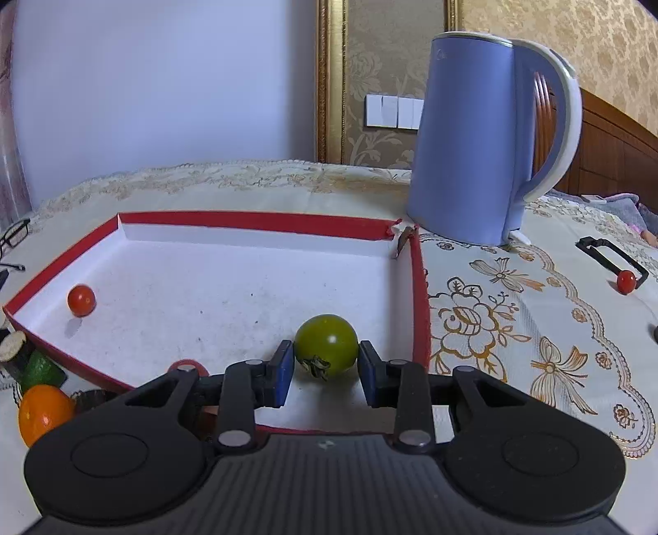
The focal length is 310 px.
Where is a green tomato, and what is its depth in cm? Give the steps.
Location: (326, 345)
Opposite edges: (312, 317), (338, 374)
Size in the image = √((338 − 312)² + (374 − 317)²) = 63 px
Real size ≈ 2.8 cm
Depth = focal length × real size ÷ size in the image = 310 × 2.8 ÷ 63 = 13.8 cm
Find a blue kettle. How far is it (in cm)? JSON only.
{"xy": [489, 139], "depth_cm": 24.9}
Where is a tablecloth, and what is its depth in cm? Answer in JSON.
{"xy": [514, 329], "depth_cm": 19.4}
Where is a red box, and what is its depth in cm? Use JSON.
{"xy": [418, 288], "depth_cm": 18.8}
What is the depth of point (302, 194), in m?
0.416
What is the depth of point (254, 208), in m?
0.377
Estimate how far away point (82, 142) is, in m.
0.746
